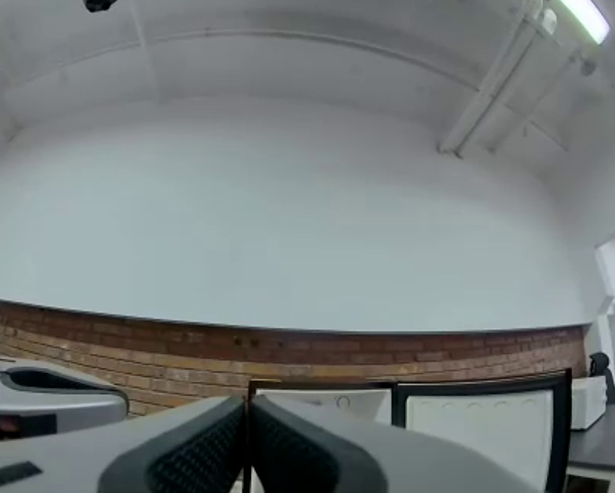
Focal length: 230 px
Of the spot at (x=410, y=409) and the spot at (x=219, y=342), the lower depth value goes to the spot at (x=410, y=409).
From the lens, the spot at (x=74, y=116) is about 1.27 meters away.
Comparing the spot at (x=336, y=164) with the spot at (x=379, y=114), the nearer to the camera is the spot at (x=336, y=164).
Measured in 3D, the distance from the spot at (x=248, y=71) to the spot at (x=379, y=114) is 1.03 meters.
As the crow flies, the spot at (x=219, y=342) to the spot at (x=336, y=164) is 1.16 meters.
